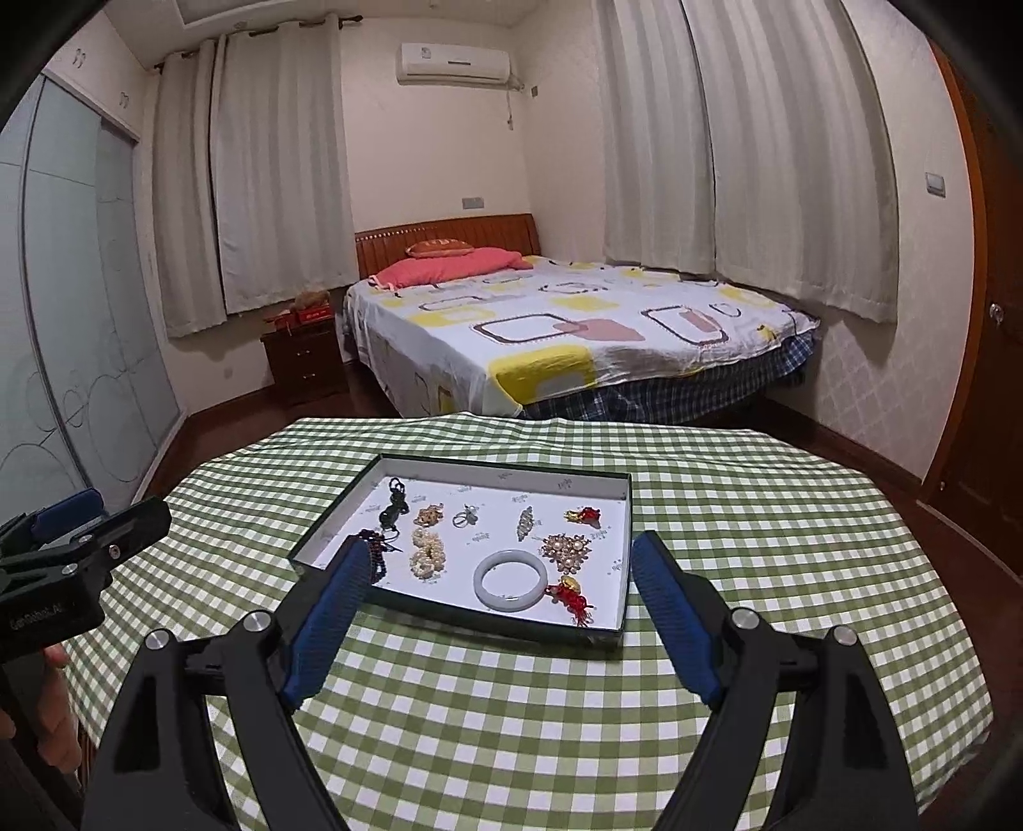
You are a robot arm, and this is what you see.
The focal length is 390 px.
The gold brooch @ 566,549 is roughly 4.3 cm across.
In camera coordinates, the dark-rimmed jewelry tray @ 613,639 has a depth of 26.5 cm.
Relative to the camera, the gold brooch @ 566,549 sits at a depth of 37.7 cm.
